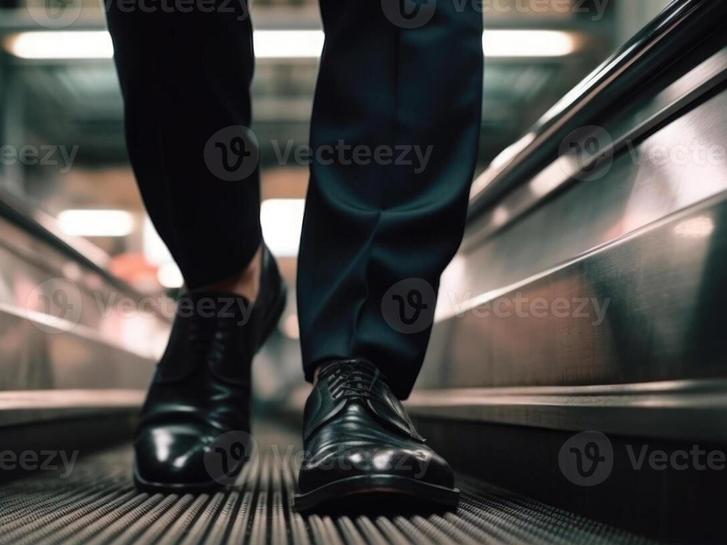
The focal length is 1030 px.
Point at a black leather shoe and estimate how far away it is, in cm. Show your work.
Position in the image: (205, 389)
Endpoints: (166, 491), (264, 248)
Size in the image = √((264 - 166)² + (491 - 248)²) = 262 px
True size ≈ 23.3 cm
Depth = focal length · true size / size in the image = 1030 · 23.3 / 262 = 91.6 cm
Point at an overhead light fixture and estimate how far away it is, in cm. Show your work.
Position in the image: (287, 45)
Endpoints: (5, 45), (577, 41)
Size in the image = √((577 - 5)² + (45 - 41)²) = 572 px
True size ≈ 145.4 cm
Depth = focal length · true size / size in the image = 1030 · 145.4 / 572 = 261.8 cm
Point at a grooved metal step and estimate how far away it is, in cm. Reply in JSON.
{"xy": [220, 519], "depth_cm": 69.7}
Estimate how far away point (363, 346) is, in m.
0.774
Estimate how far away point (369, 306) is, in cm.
78.3
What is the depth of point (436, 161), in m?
0.798
